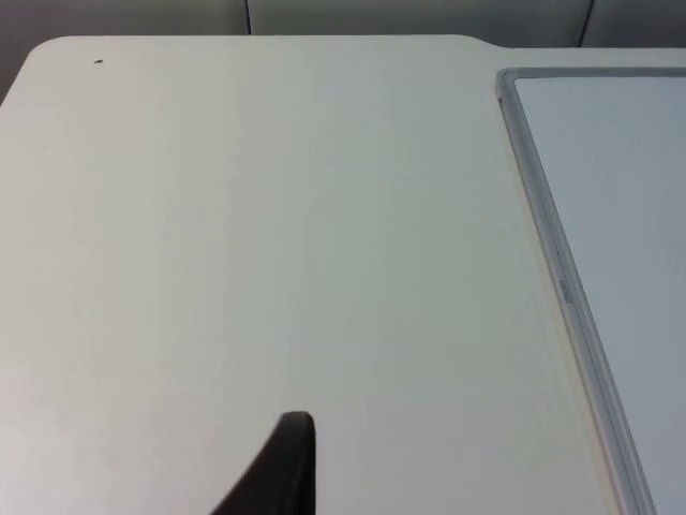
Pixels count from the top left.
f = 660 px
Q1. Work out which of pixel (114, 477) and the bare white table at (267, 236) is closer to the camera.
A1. pixel (114, 477)

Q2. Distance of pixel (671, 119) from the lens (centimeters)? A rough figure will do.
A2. 63 cm

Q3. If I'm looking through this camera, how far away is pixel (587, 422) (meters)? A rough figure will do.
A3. 0.42 m

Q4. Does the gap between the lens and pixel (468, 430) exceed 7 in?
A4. yes

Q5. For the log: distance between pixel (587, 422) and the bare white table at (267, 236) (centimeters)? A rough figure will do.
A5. 27 cm

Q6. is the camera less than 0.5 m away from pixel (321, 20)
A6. no

